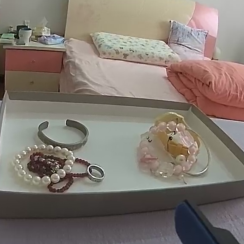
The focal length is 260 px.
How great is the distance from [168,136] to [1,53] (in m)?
1.870

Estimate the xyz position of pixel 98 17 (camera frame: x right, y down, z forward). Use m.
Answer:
(-0.172, -0.886, 2.084)

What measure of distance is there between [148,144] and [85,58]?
1490 millimetres

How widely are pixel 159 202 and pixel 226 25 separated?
9.178ft

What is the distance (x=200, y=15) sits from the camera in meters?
2.347

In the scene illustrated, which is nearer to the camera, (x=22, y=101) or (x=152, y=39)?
(x=22, y=101)

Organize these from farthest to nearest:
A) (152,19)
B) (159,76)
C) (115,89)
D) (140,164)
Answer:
(152,19) > (159,76) > (115,89) > (140,164)

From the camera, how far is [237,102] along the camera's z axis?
1.320m

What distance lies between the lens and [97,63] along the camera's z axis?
1.707 metres

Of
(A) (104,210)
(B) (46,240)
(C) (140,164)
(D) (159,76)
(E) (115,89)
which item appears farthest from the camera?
(D) (159,76)

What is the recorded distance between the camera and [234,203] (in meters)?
0.303

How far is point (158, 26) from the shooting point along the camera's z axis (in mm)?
2276

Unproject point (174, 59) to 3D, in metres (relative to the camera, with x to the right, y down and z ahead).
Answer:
(0.419, -0.479, 1.972)

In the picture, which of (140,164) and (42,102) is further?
(42,102)

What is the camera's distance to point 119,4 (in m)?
2.086

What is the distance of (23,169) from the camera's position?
0.869ft

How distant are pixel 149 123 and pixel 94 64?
1328mm

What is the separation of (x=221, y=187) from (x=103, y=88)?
1122mm

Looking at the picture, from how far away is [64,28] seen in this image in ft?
6.909

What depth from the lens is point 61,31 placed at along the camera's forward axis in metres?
2.113

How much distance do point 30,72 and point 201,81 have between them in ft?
4.048

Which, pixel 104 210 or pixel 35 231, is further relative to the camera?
pixel 104 210

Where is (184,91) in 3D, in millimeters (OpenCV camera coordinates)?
(380, -184, 1542)
